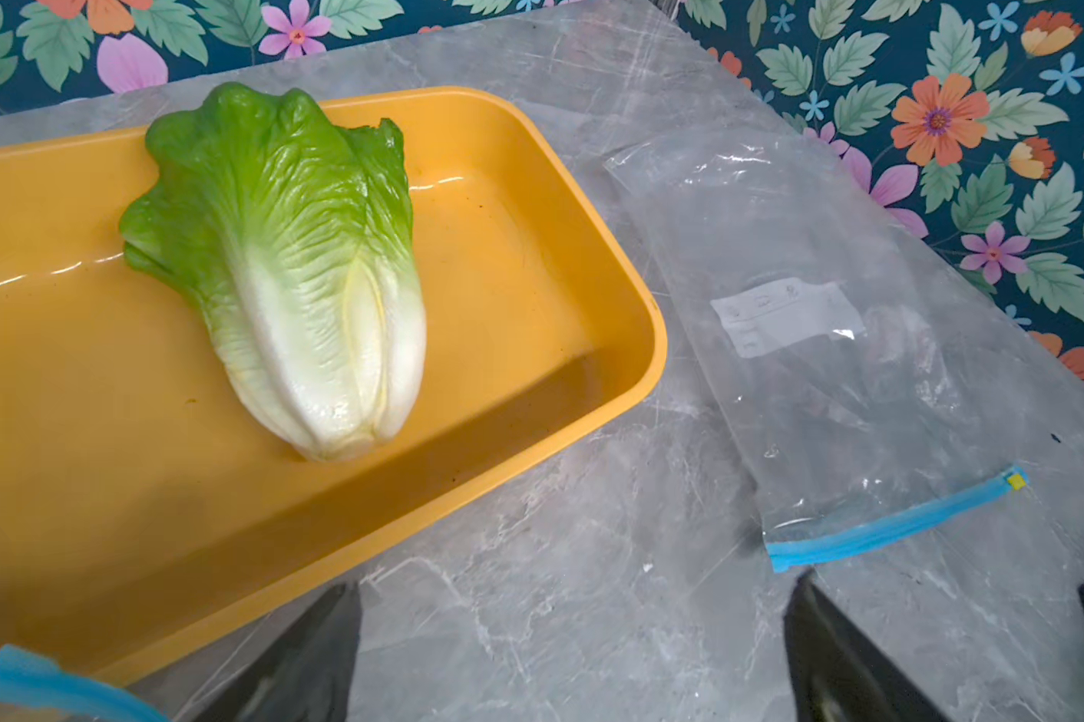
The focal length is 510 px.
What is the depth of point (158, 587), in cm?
23.3
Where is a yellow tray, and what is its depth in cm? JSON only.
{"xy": [96, 519], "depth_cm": 24.0}
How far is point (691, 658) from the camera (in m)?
0.275
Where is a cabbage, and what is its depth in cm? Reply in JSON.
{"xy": [270, 225], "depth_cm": 24.4}
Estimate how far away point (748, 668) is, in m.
0.279
